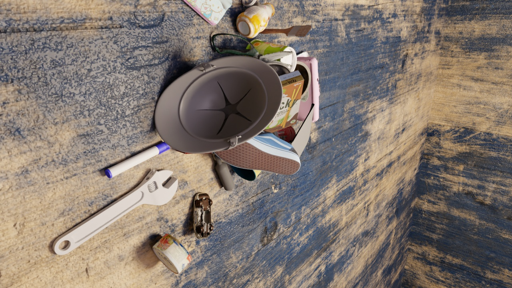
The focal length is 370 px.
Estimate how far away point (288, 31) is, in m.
0.904
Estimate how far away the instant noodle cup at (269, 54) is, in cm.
93.2
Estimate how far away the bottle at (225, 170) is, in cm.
94.1
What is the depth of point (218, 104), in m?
0.733
